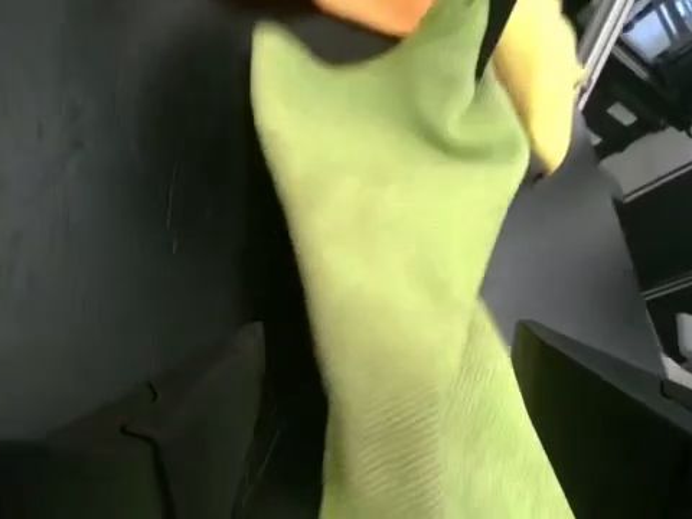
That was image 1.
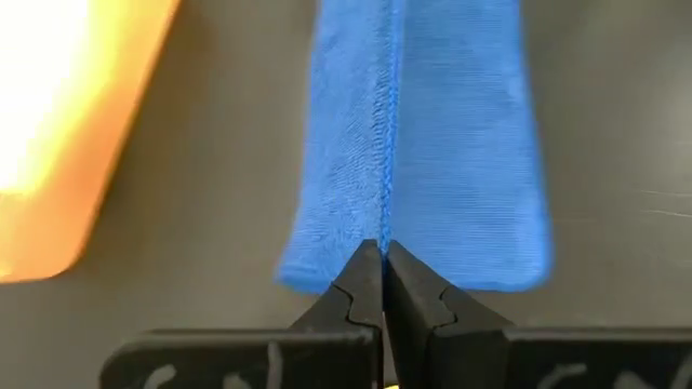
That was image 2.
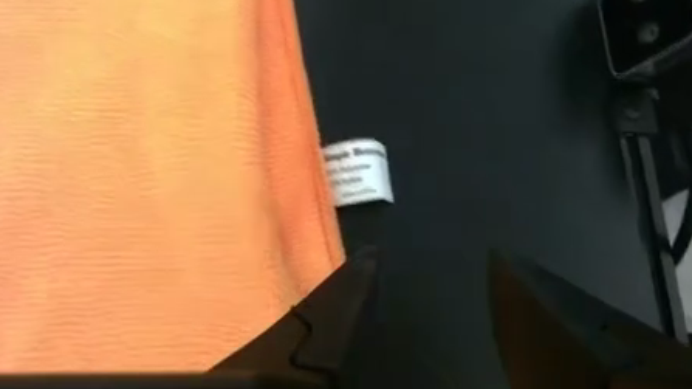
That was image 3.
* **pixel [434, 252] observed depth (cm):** 18
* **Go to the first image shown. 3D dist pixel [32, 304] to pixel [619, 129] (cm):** 63
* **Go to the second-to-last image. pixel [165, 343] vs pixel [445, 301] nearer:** pixel [165, 343]
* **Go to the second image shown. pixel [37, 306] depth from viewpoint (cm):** 21
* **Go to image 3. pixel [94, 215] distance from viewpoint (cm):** 16
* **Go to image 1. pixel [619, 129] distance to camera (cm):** 56
